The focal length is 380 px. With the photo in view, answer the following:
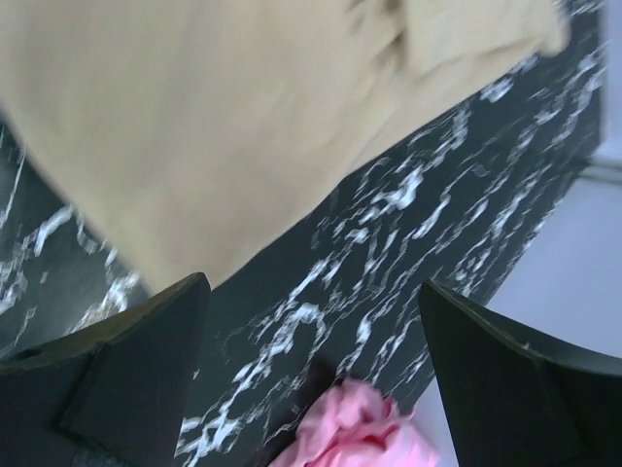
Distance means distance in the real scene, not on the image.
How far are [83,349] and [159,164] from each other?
5.76 inches

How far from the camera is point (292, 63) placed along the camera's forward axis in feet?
0.722

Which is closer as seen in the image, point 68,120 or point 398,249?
point 68,120

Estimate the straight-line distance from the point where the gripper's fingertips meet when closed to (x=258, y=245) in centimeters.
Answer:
9.5

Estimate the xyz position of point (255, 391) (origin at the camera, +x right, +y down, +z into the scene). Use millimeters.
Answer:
(-49, 125, 309)

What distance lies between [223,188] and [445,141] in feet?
0.738

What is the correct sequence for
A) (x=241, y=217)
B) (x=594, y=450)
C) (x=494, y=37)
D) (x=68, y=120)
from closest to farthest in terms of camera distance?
(x=594, y=450) < (x=68, y=120) < (x=241, y=217) < (x=494, y=37)

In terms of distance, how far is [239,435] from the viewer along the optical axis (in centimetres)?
31.4

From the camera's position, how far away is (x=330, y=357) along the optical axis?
1.152 ft

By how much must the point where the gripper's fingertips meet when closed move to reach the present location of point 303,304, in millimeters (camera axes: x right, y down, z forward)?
(-7, 34, 160)

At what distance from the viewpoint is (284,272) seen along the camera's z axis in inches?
11.31

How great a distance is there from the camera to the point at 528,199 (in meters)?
0.484

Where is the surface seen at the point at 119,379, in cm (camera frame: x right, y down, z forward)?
(-4.3, 3.1, 8.4)

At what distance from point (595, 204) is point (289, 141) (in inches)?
22.17

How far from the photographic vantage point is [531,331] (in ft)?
0.304

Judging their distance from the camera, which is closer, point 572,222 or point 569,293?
point 569,293

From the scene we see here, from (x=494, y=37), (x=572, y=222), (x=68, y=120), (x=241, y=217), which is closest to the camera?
(x=68, y=120)

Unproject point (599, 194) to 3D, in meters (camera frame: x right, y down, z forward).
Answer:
(0.439, -0.067, 0.581)

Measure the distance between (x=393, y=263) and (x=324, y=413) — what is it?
150 mm

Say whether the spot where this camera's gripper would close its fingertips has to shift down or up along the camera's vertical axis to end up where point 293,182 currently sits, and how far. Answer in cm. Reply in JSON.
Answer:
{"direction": "up", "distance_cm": 5.3}

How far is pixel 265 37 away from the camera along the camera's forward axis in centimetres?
21.1

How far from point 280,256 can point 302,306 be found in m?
0.054

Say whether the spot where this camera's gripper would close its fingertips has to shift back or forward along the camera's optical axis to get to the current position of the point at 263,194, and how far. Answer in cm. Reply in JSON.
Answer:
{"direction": "forward", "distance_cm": 8.1}

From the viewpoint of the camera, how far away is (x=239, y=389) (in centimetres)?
29.8

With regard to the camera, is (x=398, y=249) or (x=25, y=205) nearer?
(x=25, y=205)

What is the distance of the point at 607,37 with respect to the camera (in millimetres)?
466

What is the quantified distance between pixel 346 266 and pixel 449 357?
0.677 ft
